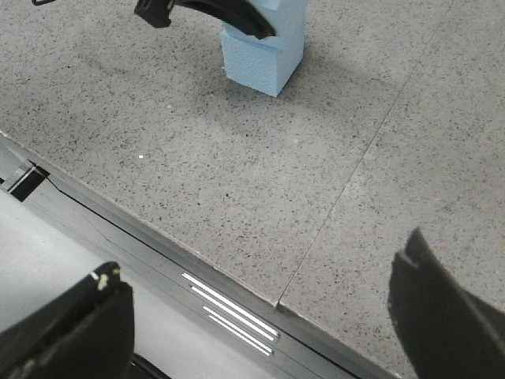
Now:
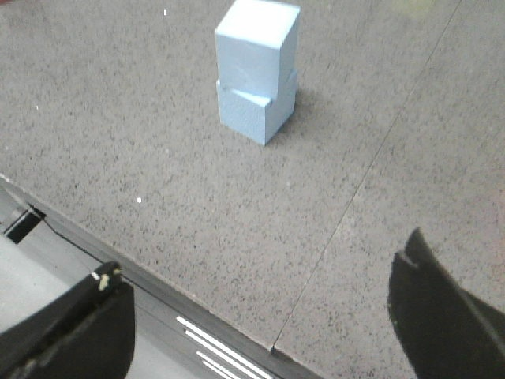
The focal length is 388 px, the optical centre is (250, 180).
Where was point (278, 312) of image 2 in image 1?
[283, 269]
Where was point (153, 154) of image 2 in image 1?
[155, 109]
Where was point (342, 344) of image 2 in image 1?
[348, 301]
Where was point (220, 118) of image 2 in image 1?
[225, 71]
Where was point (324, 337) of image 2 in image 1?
[330, 294]
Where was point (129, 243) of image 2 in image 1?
[132, 200]
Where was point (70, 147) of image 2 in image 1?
[69, 102]
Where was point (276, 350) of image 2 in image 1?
[281, 305]
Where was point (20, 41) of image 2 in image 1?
out of view
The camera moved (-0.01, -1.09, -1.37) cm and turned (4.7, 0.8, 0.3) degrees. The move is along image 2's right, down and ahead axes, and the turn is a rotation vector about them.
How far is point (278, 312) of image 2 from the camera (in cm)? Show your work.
Match in image 1: (283, 269)
Lens distortion: small
With the camera's turn undone = (283, 269) rotated by (-4.7, -0.8, -0.3) degrees = (279, 303)
Parallax in y = 303 − 312 = -9 px, too small to triangulate
Estimated depth ≈ 32.0 cm
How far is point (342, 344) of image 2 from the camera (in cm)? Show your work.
Match in image 1: (348, 301)
Lens distortion: small
With the camera's turn undone = (348, 301) rotated by (-4.7, -0.8, -0.3) degrees = (346, 336)
Parallax in y = 336 − 344 = -8 px, too small to triangulate
Estimated depth ≈ 30.6 cm
